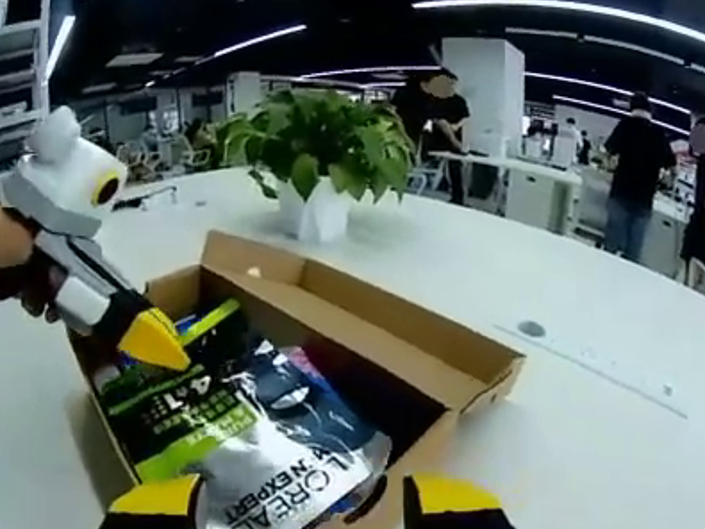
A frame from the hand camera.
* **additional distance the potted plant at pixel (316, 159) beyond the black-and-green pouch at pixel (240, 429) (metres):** 0.43
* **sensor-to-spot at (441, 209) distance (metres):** 1.06
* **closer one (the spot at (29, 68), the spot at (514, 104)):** spot at (29, 68)
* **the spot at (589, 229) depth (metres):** 2.53
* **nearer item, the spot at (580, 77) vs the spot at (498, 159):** spot at (498, 159)
